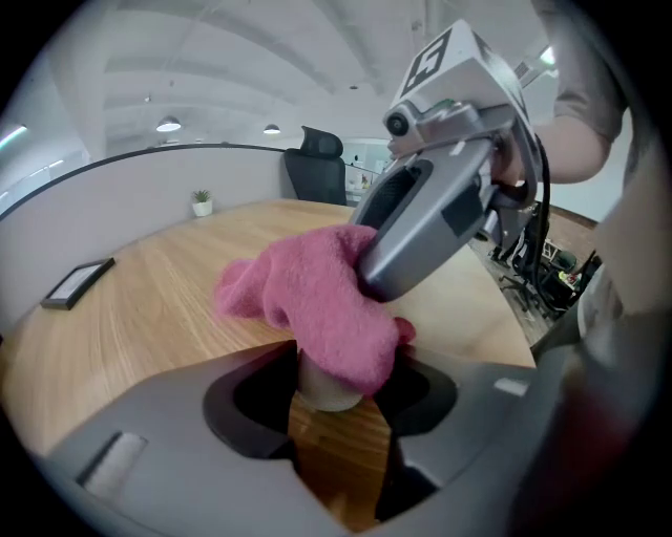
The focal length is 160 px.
The estimated depth of the cloth near 316,299 from the camera is 7.3 cm.
Between the point at 422,206 and the point at 372,169, the more distant from the lens is the point at 372,169.
By my estimate, the fan near 327,391 is 5.6 cm from the camera.
